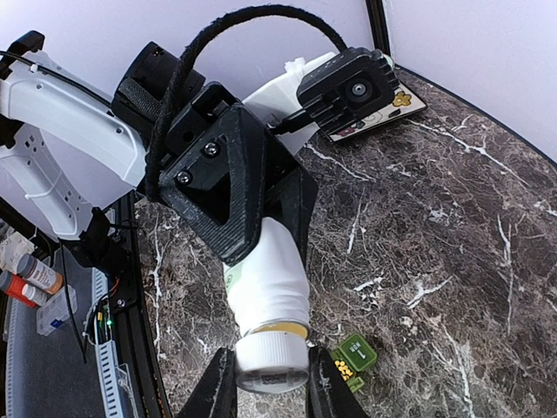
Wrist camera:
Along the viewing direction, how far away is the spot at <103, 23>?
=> Roughly 16 inches.
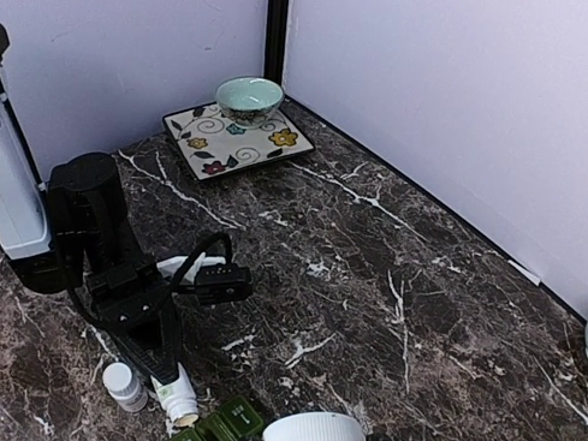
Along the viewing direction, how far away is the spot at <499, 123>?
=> Roughly 21 inches.
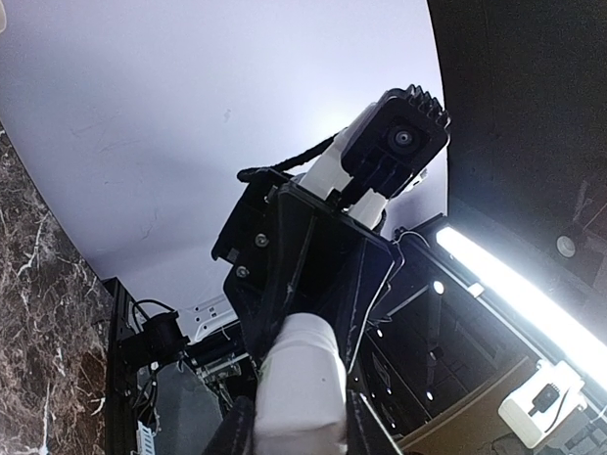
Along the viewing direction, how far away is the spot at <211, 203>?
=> Roughly 28 inches.
